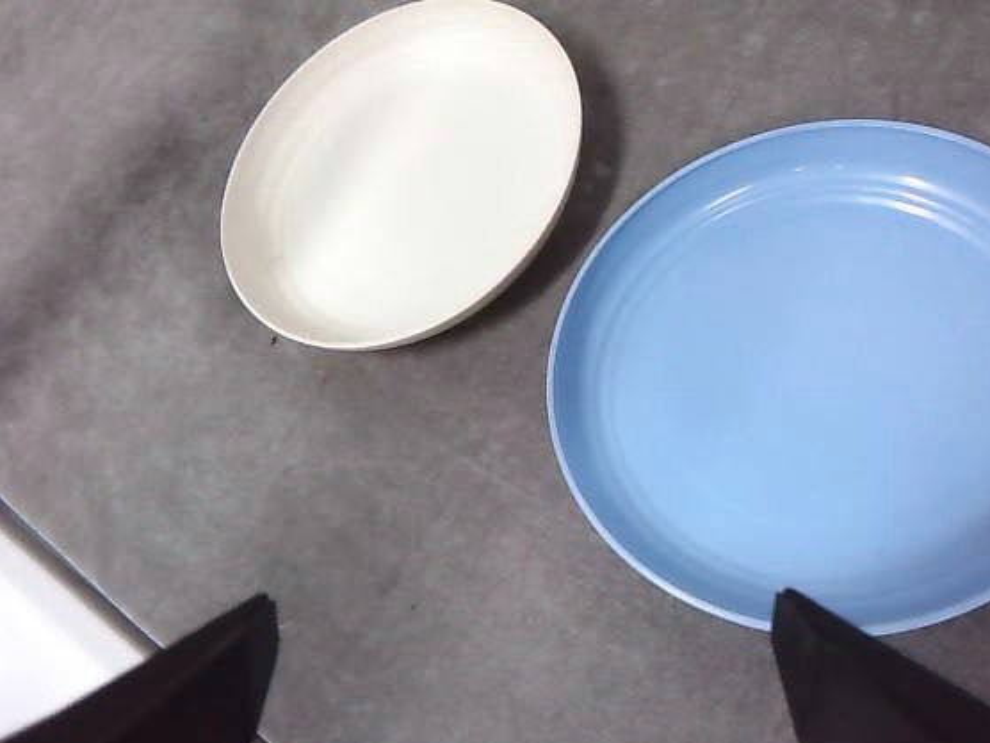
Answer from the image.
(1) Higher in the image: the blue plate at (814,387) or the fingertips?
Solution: In the image, the blue plate at (814,387) appears higher than the fingertips.
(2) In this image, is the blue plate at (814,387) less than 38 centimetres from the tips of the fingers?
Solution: yes
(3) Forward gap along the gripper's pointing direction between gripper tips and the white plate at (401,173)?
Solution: That'd be 0.341 metres.
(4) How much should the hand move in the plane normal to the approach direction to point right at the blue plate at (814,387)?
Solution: Shift 0.111 metres right and 0.026 metres down.
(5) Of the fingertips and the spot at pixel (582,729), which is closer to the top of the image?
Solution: The fingertips are nearer the top of the image than the spot at pixel (582,729).
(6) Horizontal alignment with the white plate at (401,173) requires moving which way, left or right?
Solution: Left, judging by the image.
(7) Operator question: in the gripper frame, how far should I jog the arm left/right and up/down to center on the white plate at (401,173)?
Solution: Shift 0.066 metres left and 0.042 metres up.
